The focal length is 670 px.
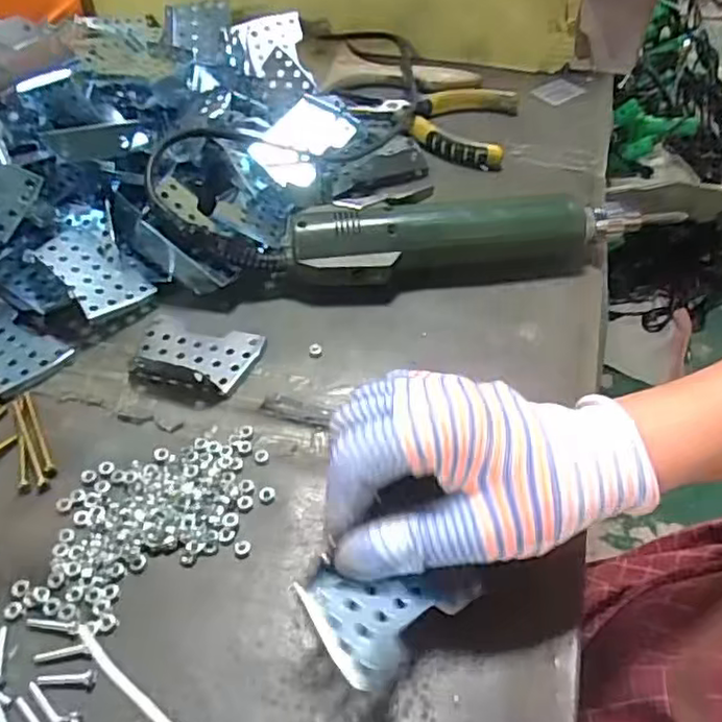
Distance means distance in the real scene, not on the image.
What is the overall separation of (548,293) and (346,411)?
7.74 inches

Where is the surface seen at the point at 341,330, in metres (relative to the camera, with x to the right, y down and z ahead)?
(-0.011, -0.018, 0.400)

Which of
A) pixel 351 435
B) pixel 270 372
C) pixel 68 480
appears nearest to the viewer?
pixel 351 435

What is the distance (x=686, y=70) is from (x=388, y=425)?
1556 mm

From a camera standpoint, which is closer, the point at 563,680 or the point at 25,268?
the point at 563,680

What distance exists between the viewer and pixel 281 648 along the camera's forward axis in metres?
0.280

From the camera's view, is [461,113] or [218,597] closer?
[218,597]

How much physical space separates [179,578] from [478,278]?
0.249 meters

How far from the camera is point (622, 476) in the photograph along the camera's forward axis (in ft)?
0.864

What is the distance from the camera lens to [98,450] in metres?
0.343

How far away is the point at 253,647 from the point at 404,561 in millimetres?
76

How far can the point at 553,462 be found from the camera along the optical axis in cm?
25.8

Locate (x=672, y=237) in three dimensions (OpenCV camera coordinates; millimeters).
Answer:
(634, -252, 1371)

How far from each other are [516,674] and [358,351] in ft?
0.616

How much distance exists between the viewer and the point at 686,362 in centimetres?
134.4

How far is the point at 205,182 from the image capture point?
0.464 meters

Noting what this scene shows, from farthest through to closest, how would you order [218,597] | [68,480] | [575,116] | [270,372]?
[575,116] → [270,372] → [68,480] → [218,597]

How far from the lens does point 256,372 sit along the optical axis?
1.232 ft

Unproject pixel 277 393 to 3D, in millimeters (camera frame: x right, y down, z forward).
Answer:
(-46, 18, 368)

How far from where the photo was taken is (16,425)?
1.152 feet

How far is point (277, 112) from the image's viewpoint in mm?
516

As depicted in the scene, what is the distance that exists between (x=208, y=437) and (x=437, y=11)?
1.428ft

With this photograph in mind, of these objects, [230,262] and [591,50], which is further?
[591,50]
